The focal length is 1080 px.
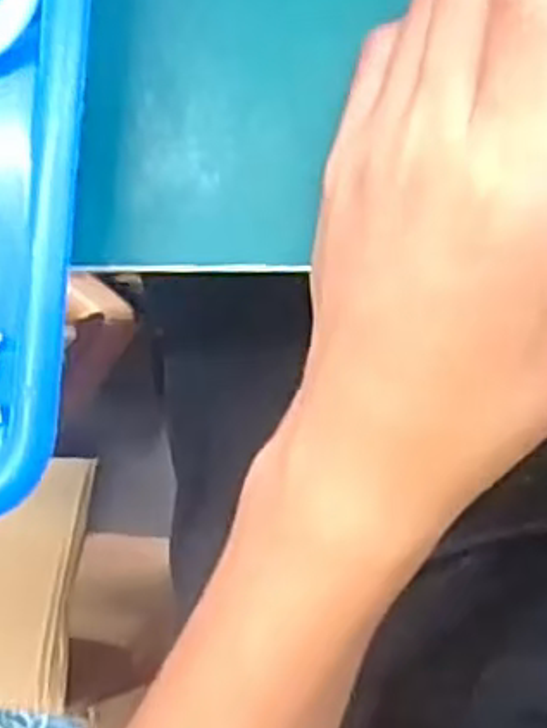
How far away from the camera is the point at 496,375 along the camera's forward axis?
0.829ft

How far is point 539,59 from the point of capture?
23.1 cm

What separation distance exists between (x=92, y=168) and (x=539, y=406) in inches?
5.56

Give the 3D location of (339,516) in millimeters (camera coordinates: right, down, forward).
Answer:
(17, 39, 271)

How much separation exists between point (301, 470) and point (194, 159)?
94 mm

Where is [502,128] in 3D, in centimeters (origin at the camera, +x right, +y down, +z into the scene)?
(4.9, -5.1, 23.6)

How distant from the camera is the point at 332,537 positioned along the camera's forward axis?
27.3 cm

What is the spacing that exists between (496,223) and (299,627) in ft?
0.38

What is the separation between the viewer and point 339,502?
0.27m

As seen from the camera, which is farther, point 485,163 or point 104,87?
point 104,87

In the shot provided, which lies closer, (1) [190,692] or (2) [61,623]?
(1) [190,692]

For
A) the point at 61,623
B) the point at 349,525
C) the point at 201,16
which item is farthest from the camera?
the point at 61,623

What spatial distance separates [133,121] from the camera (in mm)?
308

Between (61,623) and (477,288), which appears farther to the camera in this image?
(61,623)

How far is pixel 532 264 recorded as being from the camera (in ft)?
0.79

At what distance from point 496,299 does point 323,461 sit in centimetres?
6.1

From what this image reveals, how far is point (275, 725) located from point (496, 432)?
10.2 cm

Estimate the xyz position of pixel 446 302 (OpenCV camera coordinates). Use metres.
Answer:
(0.039, -0.014, 0.248)

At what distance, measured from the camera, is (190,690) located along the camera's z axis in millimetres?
308

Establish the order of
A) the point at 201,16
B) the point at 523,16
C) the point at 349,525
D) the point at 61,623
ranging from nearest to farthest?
1. the point at 523,16
2. the point at 349,525
3. the point at 201,16
4. the point at 61,623

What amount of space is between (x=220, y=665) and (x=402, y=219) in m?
0.13

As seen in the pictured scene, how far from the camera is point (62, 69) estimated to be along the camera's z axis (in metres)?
0.28

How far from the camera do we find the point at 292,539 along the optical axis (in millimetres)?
279
